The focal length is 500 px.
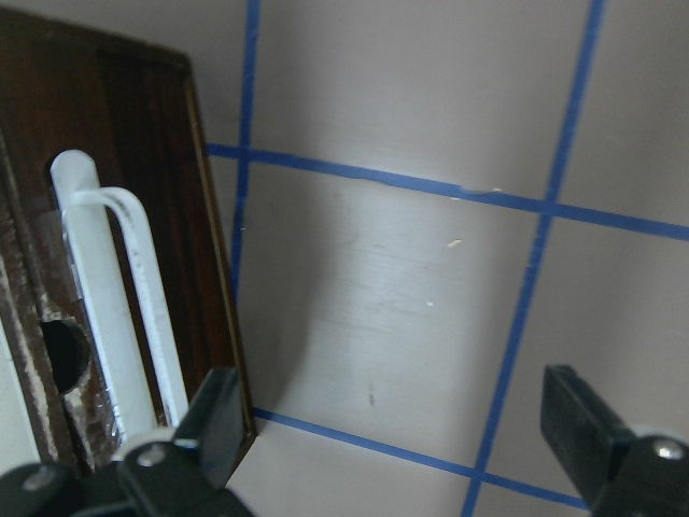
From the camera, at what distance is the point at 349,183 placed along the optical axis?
1.281 ft

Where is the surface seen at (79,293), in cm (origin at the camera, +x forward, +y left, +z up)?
(26.3, 14.3, -1.9)

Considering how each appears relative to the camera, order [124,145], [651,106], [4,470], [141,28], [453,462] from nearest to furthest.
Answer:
[4,470] → [124,145] → [651,106] → [141,28] → [453,462]

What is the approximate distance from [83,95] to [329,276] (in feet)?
0.708

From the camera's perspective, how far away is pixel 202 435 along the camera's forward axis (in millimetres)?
111

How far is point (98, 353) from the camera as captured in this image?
0.893 feet

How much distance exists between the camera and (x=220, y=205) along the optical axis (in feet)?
1.370

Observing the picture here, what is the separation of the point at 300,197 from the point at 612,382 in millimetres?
281

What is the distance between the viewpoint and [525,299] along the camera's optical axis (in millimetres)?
384

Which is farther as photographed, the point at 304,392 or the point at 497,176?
the point at 304,392

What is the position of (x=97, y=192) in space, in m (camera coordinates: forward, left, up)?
(0.258, 0.131, 0.033)

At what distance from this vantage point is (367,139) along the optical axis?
37.9cm

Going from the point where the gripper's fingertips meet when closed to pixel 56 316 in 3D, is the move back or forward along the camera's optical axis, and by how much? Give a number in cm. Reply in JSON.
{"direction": "forward", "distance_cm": 9.1}

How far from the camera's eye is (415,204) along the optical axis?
1.259 feet

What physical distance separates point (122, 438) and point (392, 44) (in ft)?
1.011

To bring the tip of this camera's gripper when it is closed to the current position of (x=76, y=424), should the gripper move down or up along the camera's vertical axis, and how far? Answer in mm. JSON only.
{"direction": "down", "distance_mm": 48}

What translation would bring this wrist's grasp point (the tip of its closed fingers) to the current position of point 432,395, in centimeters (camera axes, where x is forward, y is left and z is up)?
(26.3, -5.5, -7.8)

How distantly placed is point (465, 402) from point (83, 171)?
32.6 centimetres

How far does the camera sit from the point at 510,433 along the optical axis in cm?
41.6

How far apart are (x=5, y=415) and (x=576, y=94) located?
1.241 ft

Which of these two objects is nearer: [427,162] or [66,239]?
[66,239]

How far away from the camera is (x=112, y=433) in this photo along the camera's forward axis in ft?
0.916

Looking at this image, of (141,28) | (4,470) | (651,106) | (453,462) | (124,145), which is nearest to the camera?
(4,470)

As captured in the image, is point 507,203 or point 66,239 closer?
point 66,239

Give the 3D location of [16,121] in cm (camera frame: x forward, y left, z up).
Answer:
(23.5, 15.8, 6.4)

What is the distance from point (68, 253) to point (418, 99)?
247 mm

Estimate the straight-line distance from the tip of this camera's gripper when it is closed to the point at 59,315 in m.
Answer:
0.183
